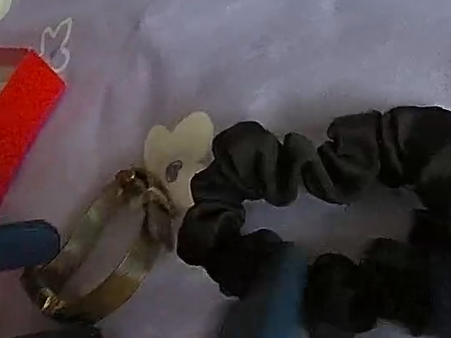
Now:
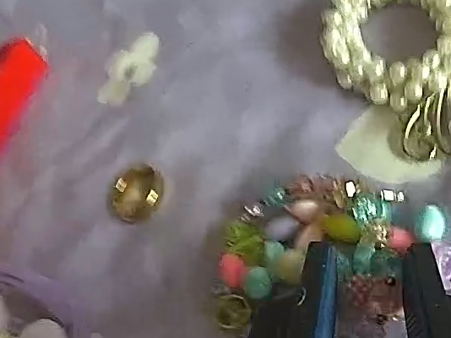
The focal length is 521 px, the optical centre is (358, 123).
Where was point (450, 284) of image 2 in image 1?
out of view
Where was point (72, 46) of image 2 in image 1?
[99, 72]
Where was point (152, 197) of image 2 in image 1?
out of view
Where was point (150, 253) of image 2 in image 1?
out of view
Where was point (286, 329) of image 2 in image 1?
on the gripper
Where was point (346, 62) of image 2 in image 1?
out of view
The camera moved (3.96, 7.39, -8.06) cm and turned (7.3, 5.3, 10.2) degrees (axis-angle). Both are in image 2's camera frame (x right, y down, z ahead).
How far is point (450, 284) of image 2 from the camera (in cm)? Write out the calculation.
In image 1: out of view, so can't triangulate
Estimated depth ≈ 12.5 cm
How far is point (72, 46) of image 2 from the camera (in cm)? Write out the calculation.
In image 1: (99, 72)
Lens distortion: too large to triangulate
Estimated depth ≈ 28.3 cm
